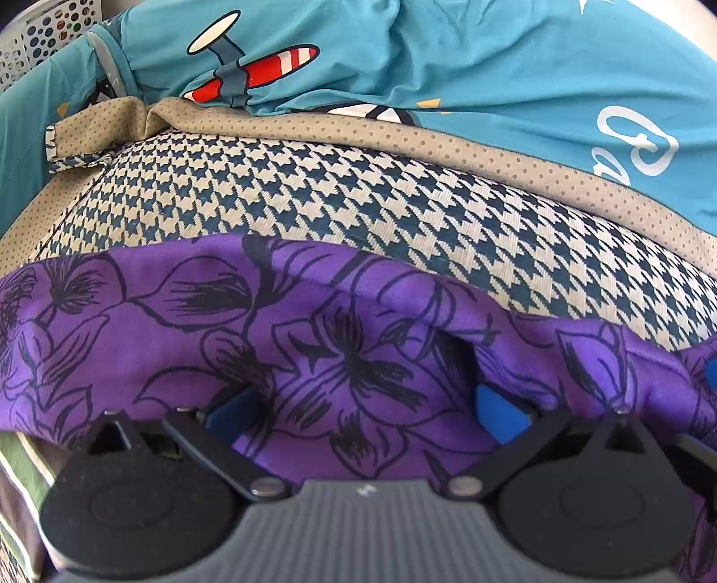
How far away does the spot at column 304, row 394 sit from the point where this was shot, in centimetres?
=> approx. 12.8 cm
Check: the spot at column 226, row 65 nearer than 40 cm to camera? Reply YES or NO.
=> YES
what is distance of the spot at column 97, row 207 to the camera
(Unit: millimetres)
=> approx. 217 mm
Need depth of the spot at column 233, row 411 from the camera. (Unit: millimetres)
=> approx. 106 mm
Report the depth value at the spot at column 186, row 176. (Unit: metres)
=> approx. 0.226 m
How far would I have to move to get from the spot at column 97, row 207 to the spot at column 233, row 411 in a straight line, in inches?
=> approx. 10.1 in
